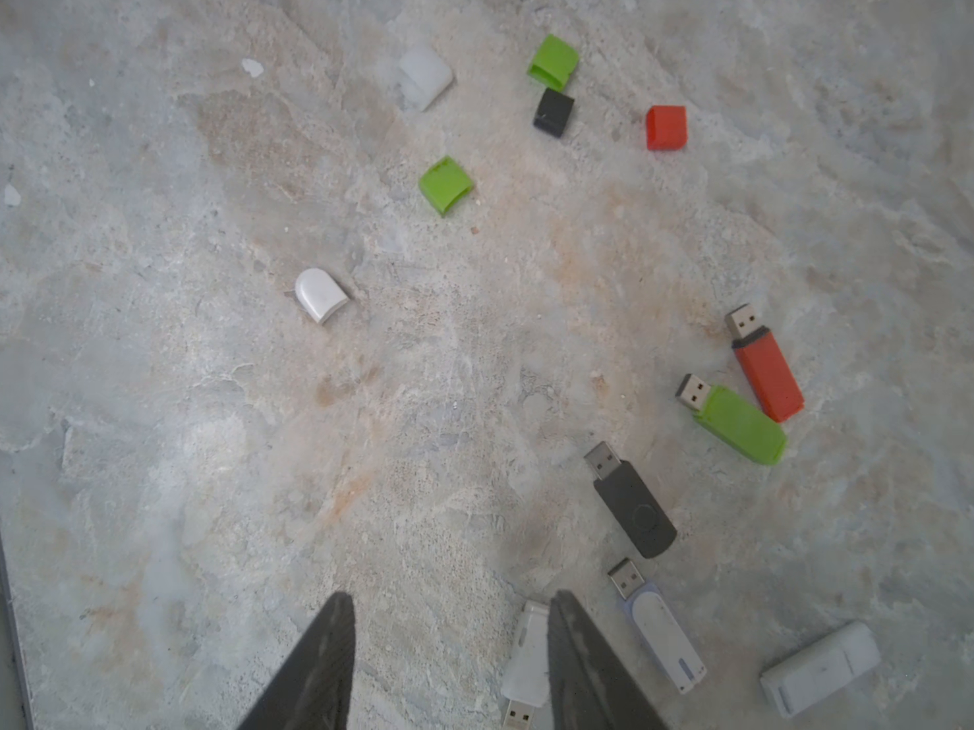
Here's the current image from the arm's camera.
Seen from the wrist camera, the rounded white cap at (321, 295) is offset from the fingertips by 6 cm to the left.
I can touch the green cap at (445, 186) with my fingertips by moving 0 cm to the left, 6 cm up and 15 cm forward.
The TCP reaches the black cap at (553, 112) after a tool-frame translation of 5 cm to the right, 9 cm up and 17 cm forward.
Of the red cap at (667, 126) and the black swivel drive at (631, 505), the one the claw is nearest to is the black swivel drive.
To line the gripper up with the white rectangular drive at (820, 669), it should move 17 cm to the right and 13 cm down.
The forward distance from the fingertips along the gripper's axis to the lilac-and-white drive at (659, 628) is 7 cm.
In the left-right direction, the lilac-and-white drive at (659, 628) is displaced from the claw by 9 cm to the right.
